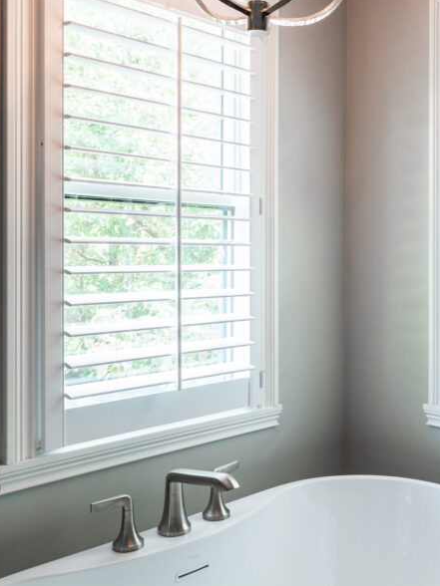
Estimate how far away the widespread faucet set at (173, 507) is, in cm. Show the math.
Edge pixels: (102, 510), (237, 460)
Physical size: about 38.1 cm
Apparent size = sqrt((237 - 102)^2 + (510 - 460)^2) = 144 px
Focal length: about 640 px
Distance from the camera = focal length * physical size / apparent size = 640 * 38.1 / 144 = 169.3 cm
